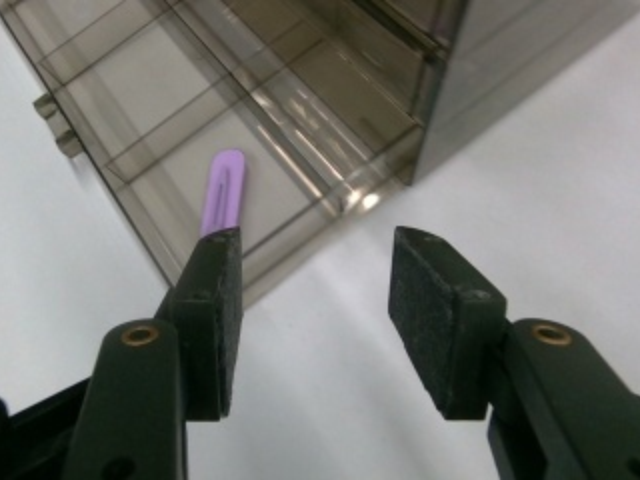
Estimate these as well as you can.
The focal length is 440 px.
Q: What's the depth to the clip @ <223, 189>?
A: 17.8 cm.
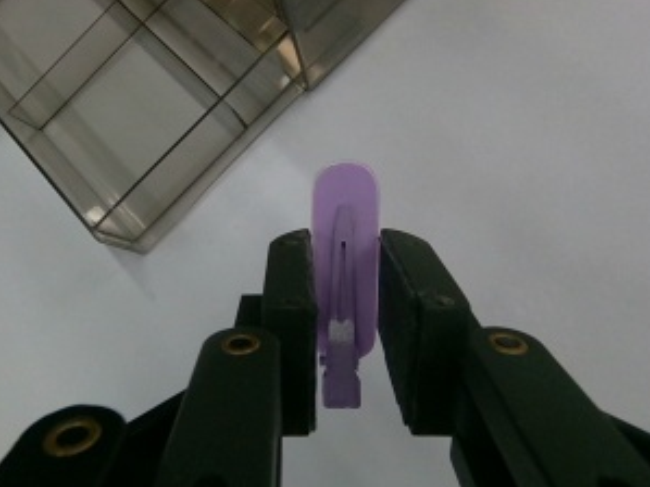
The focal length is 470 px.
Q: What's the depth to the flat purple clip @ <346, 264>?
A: 9.2 cm.
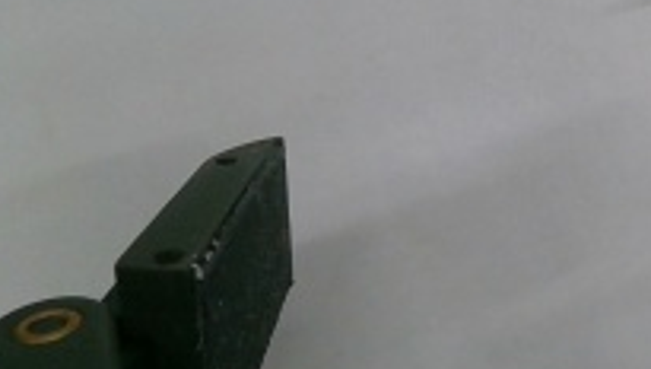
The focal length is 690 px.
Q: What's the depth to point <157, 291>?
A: 7.0 cm.
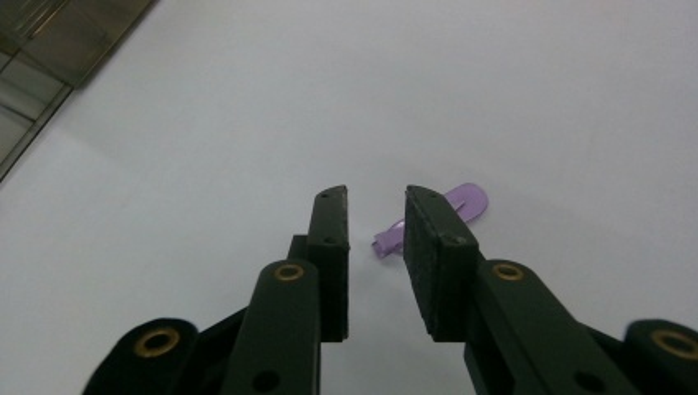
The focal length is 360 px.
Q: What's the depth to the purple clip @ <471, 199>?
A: 15.4 cm.
